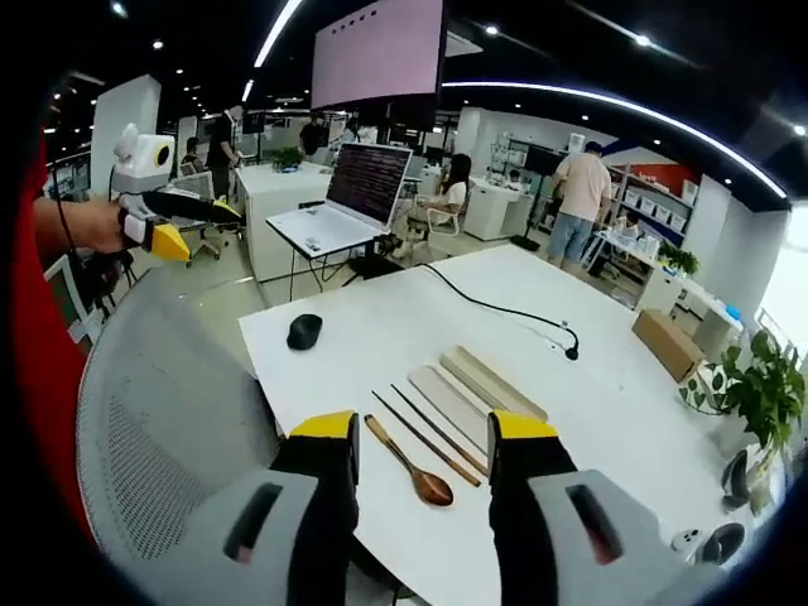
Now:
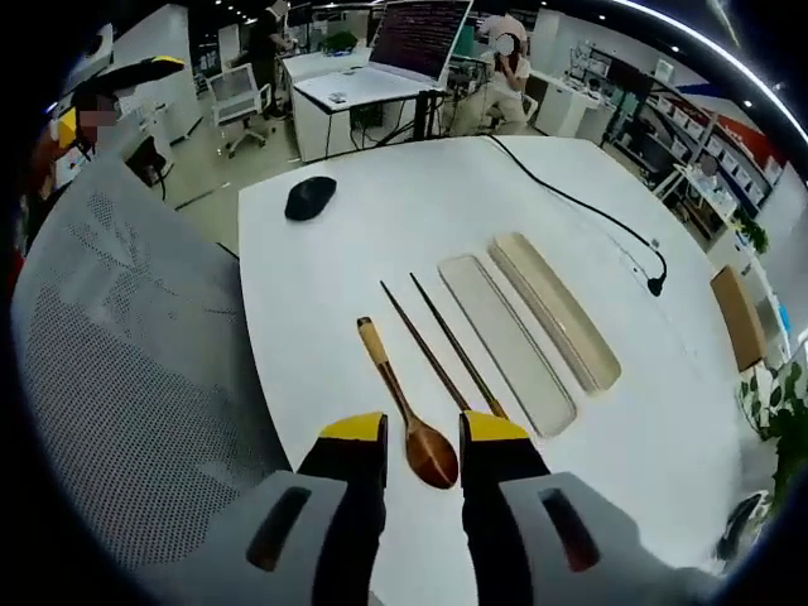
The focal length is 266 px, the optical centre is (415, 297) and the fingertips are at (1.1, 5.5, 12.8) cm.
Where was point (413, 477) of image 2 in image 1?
[425, 505]
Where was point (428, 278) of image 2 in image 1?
[403, 385]
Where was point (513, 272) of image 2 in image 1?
[459, 373]
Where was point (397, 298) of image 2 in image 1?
[385, 400]
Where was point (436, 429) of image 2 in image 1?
[432, 473]
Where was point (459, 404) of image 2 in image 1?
[443, 459]
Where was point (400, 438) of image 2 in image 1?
[410, 483]
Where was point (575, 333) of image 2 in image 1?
[510, 403]
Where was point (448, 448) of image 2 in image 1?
[443, 483]
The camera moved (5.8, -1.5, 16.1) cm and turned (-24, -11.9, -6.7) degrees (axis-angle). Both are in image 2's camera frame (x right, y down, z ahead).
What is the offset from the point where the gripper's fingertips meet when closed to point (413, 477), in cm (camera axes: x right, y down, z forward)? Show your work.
Match in image 1: (425, 505)
Lens distortion: too large to triangulate
Depth by eye ≈ 20.6 cm
Right of the camera ≈ -0.2 cm
Down from the camera ≈ 16.7 cm
From the fingertips = (right, down, depth) - fingertips = (-0.2, 16.7, 20.6) - (1.1, 5.5, 12.8) = (-1.3, 11.2, 7.8) cm
If I closed now, would that point be between the fingertips? no
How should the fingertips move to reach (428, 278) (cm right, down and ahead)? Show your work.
Match in image 1: (403, 385)
Lens distortion: small
Corrected for the turn = (403, 385) rotated by (24, 11.9, 6.7) degrees = (455, 272)
Shift in x = 455 - 428 = 27 px
Pixels from centre = 455 - 415 = 40 px
Depth = (focal length × move right - pixels from centre × move ahead) / shift = (266 × 5.8 - 40 × 16.1) / 27 = (1542.8 - 644) / 27 = 898.8 / 27 = 33.3 cm
Right of the camera = (x - centre x) × depth / focal length = (428 - 415) × 33.3 / 266 = 1.6 cm
Down from the camera = (y - centre y) × depth / focal length = (278 - 297) × 33.3 / 266 = -2.4 cm
From the fingertips = (right, down, depth) - fingertips = (1.6, -2.4, 33.3) - (1.1, 5.5, 12.8) = (0.5, -7.9, 20.5) cm
If I closed now, would that point be between the fingertips? no
